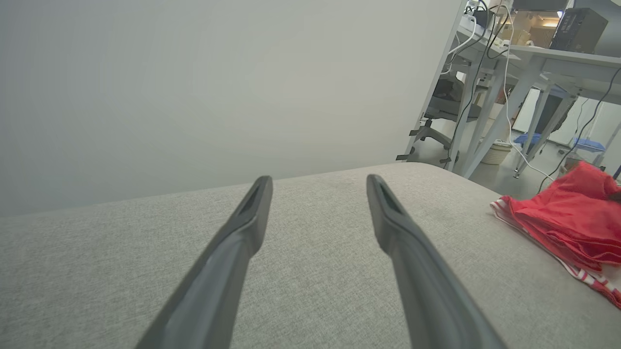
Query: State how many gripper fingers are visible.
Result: There are two gripper fingers visible.
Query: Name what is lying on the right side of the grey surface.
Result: a crumpled red cloth
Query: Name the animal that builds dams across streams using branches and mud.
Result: The beaver builds dams across streams using branches and mud.
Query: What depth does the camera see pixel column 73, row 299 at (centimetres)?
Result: 13.6 cm, roughly.
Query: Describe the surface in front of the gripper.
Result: a grey, fabric-like surface
